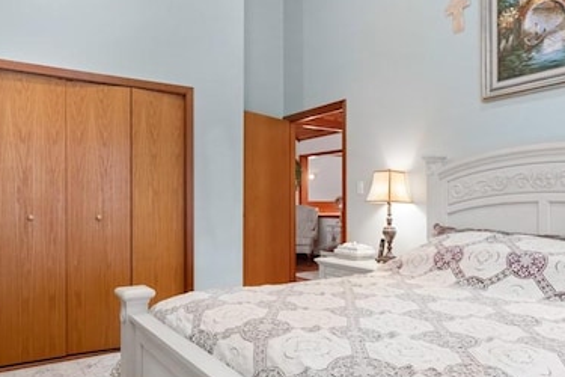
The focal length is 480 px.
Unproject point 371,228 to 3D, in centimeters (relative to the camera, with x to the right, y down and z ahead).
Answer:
(69, 31, 369)

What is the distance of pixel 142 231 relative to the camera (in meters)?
3.37

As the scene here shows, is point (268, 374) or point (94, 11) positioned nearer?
point (268, 374)

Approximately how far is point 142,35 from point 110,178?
1.05 metres

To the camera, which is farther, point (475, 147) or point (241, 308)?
point (475, 147)

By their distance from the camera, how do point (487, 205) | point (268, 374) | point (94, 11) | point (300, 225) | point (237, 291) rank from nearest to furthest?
point (268, 374) < point (237, 291) < point (487, 205) < point (94, 11) < point (300, 225)

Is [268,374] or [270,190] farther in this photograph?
[270,190]

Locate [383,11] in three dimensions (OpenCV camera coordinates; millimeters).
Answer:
(756, -1321, 3648)

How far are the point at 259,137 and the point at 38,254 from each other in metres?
2.10

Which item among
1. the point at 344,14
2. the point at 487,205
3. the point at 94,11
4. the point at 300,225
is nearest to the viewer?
the point at 487,205

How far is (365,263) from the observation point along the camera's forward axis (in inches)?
122

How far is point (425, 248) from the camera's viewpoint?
246cm

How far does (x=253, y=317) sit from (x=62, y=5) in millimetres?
2638

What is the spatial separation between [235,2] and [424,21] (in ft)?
4.88

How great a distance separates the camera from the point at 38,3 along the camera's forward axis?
303cm

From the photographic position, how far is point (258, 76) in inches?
180

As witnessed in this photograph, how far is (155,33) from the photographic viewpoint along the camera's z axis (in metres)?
3.49

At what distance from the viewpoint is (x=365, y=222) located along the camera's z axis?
375 centimetres

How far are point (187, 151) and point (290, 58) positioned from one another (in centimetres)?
165

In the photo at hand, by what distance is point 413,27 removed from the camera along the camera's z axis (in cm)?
340

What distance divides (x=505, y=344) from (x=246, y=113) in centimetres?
332

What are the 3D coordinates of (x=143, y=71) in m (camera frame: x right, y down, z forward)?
(-0.99, -0.83, 3.42)

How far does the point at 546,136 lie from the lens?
103 inches
